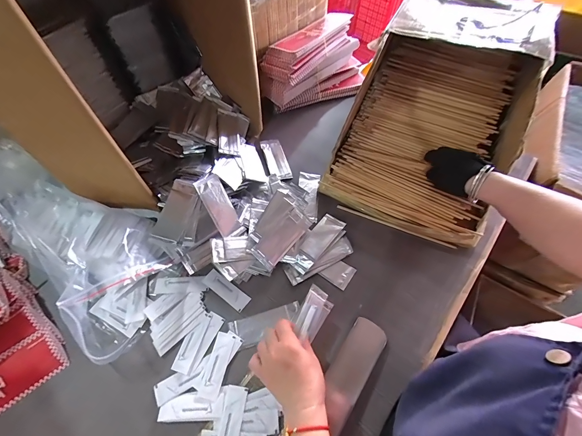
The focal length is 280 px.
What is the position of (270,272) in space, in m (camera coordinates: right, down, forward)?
(-0.038, 0.099, 0.509)

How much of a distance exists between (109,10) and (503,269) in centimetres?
116.1

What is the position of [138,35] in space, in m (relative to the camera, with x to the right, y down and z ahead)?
(-0.319, -0.383, 0.586)

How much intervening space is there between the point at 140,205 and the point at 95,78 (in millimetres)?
298

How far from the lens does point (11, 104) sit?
352mm

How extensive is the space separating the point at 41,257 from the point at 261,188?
387mm

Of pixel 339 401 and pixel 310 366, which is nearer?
pixel 310 366

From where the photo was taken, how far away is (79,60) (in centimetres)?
55.2

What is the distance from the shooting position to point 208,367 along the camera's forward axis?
434 mm

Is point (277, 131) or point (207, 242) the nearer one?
point (207, 242)

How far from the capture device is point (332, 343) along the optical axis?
1.483ft

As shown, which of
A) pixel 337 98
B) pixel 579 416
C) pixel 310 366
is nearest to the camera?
pixel 579 416

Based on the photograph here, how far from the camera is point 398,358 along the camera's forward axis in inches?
17.43

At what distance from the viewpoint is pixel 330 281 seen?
50.6 cm

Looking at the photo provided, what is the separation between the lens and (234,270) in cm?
48.8

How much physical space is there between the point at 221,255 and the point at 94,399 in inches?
10.94

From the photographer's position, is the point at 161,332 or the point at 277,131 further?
the point at 277,131

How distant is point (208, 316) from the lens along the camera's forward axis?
18.77 inches

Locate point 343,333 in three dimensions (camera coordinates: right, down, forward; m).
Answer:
(0.087, 0.192, 0.462)

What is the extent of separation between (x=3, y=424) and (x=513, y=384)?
0.645 m

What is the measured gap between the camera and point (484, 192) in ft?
1.450

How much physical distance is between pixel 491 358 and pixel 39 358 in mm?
614

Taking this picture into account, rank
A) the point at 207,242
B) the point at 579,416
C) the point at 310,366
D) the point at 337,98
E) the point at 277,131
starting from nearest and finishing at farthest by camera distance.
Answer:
1. the point at 579,416
2. the point at 310,366
3. the point at 207,242
4. the point at 277,131
5. the point at 337,98
